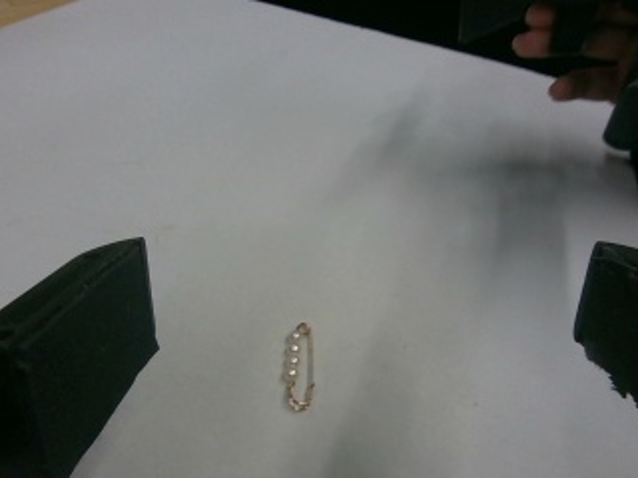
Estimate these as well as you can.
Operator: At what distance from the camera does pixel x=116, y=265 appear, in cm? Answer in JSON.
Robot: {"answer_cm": 7.9}
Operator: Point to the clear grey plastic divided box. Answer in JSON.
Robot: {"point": null}
